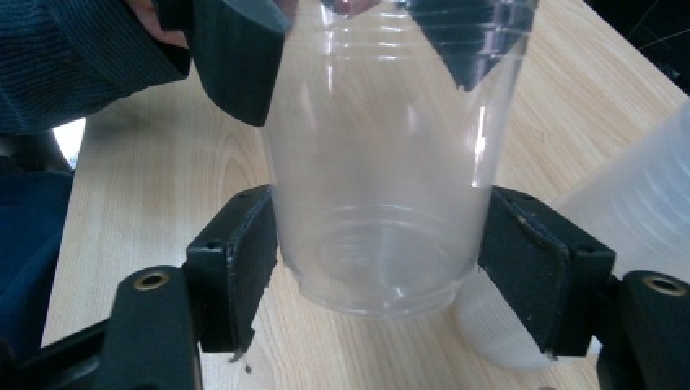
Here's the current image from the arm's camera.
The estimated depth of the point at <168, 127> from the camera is 31.7 cm.
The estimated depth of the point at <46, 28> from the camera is 21.2 cm.
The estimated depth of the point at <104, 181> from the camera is 28.4 cm.
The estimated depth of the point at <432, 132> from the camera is 7.9 cm.
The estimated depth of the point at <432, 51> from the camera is 7.2 cm.
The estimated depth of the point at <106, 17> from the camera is 20.3 cm.
